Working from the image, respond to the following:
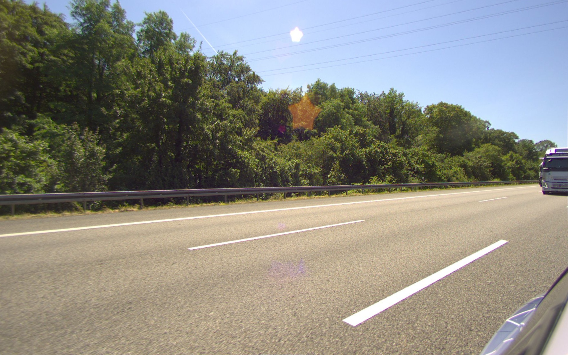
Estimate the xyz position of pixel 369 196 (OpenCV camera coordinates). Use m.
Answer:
(5.69, 1.39, 18.65)

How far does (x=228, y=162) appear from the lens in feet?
60.7

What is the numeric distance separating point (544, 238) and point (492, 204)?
8.66 m

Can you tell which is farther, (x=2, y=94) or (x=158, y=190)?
(x=2, y=94)

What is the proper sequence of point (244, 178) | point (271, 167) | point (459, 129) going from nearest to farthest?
point (244, 178)
point (271, 167)
point (459, 129)

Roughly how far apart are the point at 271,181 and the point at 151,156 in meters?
8.84

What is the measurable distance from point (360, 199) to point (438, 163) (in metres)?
25.1

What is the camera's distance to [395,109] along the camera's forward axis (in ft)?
249

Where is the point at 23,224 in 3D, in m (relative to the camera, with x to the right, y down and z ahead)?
(-7.08, 1.35, 8.11)

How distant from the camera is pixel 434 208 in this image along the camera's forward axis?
488 inches

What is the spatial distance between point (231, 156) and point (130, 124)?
6021 millimetres

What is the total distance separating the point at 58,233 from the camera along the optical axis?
6907 millimetres

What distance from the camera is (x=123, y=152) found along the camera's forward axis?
53.3ft

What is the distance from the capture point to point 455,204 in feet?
47.1

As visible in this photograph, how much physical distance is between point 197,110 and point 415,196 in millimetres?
14769

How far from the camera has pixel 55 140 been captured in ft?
91.9

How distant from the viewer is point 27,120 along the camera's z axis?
28216 mm

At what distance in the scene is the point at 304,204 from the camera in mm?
13839

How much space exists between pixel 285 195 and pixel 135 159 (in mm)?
10006

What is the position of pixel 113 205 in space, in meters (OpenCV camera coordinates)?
(-7.67, 1.40, 13.53)

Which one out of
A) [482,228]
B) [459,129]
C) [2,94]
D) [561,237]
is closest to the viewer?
[561,237]

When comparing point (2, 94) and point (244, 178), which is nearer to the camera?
point (244, 178)

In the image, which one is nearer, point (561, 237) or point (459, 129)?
point (561, 237)
